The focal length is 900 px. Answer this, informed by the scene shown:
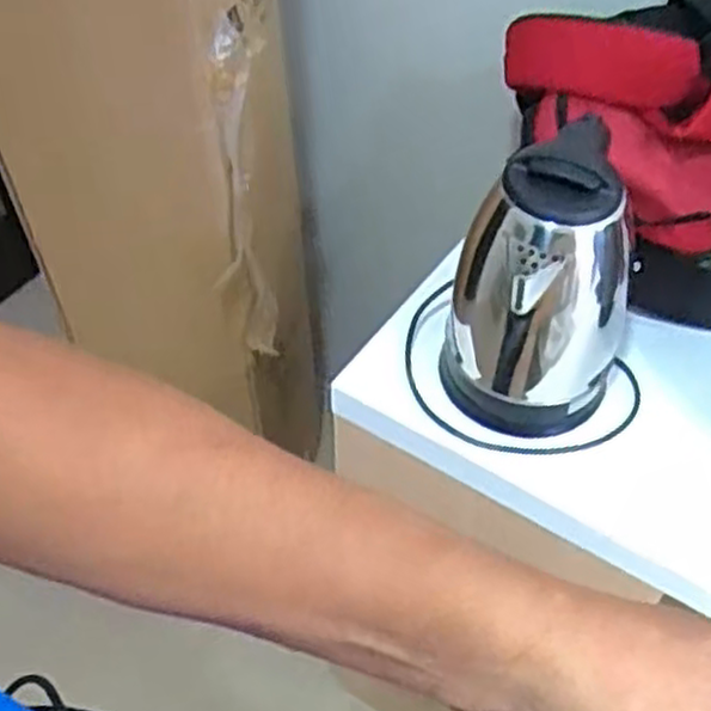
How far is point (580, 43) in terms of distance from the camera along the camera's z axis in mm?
822

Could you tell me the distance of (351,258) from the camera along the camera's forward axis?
1673mm

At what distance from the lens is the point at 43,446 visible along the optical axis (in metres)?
0.309

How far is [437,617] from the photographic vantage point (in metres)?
0.276

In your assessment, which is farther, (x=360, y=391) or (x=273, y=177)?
(x=273, y=177)

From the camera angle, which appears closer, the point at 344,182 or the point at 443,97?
the point at 443,97

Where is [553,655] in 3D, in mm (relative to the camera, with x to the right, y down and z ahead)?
(60, 91, 265)

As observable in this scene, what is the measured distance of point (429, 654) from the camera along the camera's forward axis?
28.3 cm

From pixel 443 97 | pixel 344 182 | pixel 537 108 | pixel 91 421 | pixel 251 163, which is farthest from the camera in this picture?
pixel 344 182

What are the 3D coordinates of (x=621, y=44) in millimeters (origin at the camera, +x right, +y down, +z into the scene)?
(238, -276, 805)

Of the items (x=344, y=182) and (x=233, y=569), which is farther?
(x=344, y=182)

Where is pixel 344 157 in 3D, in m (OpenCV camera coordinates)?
(-0.015, -0.333, 1.555)

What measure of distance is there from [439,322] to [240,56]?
308 mm

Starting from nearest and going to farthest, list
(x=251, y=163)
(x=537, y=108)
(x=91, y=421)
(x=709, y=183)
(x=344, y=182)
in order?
(x=91, y=421) → (x=709, y=183) → (x=537, y=108) → (x=251, y=163) → (x=344, y=182)

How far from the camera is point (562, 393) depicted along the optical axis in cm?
80.8

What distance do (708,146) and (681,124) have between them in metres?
0.031

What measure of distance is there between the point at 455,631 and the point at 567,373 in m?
0.556

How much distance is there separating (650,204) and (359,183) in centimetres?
83.6

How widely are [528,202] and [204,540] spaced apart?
464 mm

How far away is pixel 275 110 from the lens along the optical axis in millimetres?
992

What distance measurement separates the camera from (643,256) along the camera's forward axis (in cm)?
80.1

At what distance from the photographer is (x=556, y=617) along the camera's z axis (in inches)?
10.65

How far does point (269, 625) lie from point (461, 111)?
1.220m
